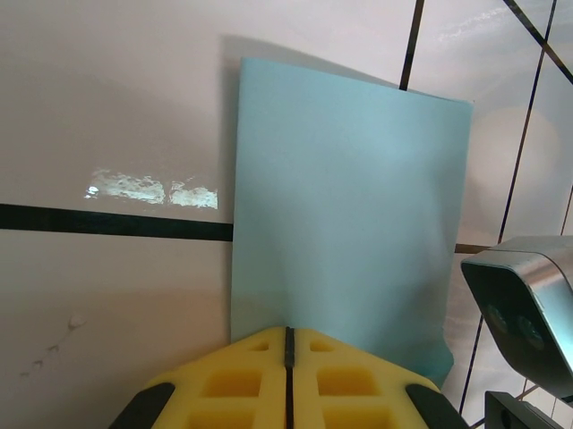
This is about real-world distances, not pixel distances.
| the spot at (222, 192) distance from the spot at (464, 389) | 6.8 in |
| camera depth of the spot at (126, 94) | 2.5 in |
| line length the spot at (382, 272) to the spot at (466, 132) | 2.5 in |
| the spot at (466, 132) range from camera | 5.2 in |
| the spot at (464, 389) z-depth | 7.0 in |
